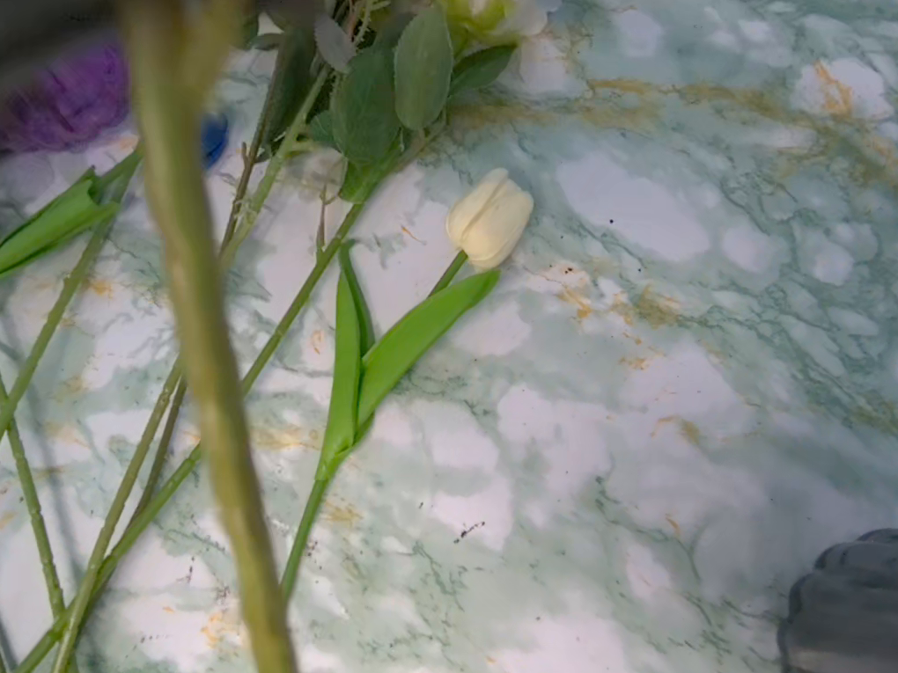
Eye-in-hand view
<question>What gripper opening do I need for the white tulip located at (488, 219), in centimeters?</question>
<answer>4.1 cm</answer>
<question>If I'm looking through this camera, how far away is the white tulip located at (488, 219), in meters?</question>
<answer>0.287 m</answer>
